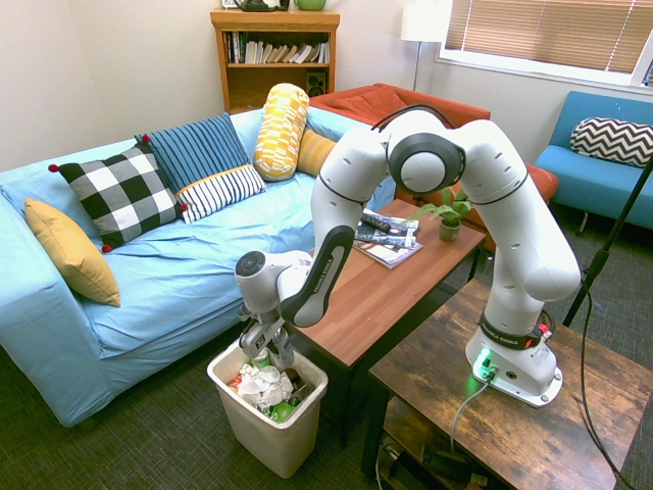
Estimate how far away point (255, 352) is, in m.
0.978
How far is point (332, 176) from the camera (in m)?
0.754
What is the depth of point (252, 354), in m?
0.970
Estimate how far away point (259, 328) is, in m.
0.960
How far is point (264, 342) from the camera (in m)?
0.998
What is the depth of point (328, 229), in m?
0.772
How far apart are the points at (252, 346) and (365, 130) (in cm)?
55.5
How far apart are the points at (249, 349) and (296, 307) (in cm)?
20.8
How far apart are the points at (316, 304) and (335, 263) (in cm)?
9.9
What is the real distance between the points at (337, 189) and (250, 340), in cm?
42.3
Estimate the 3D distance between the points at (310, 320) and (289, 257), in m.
0.147
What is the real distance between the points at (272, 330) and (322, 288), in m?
0.260
